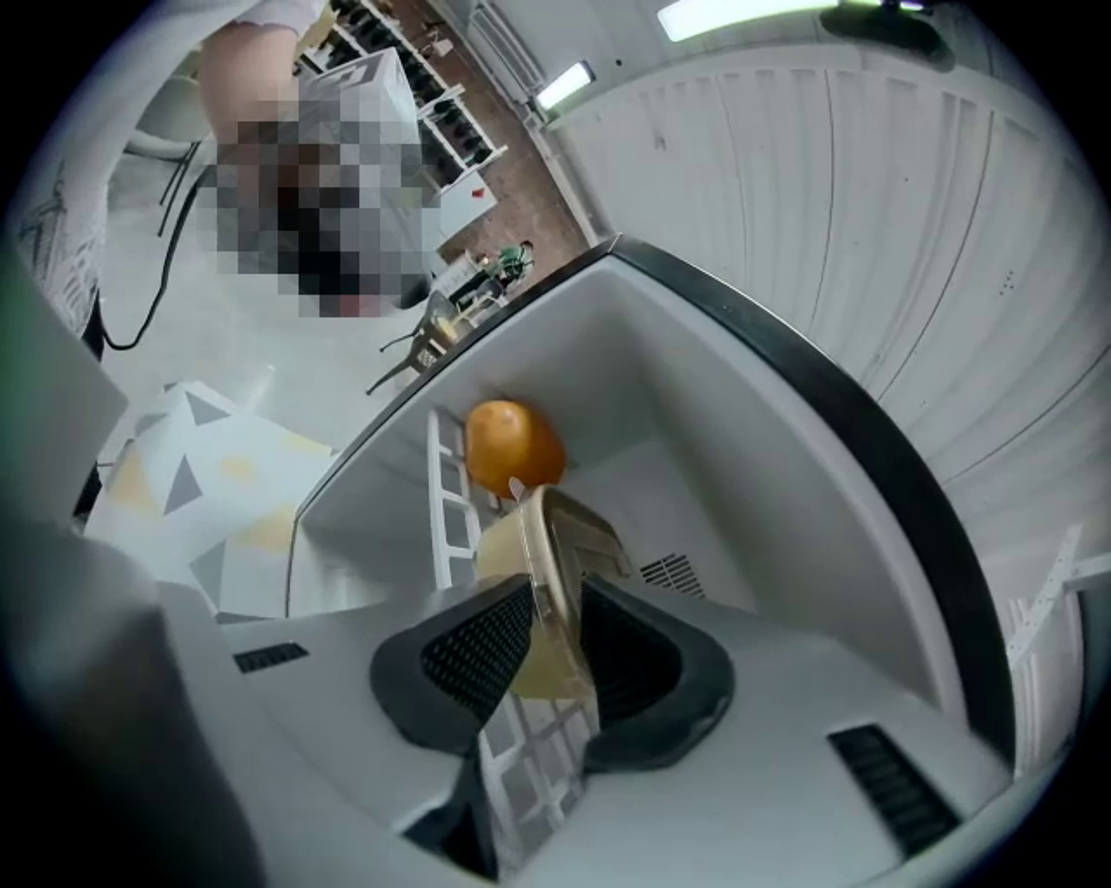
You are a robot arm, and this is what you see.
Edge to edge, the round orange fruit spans 7 centimetres.
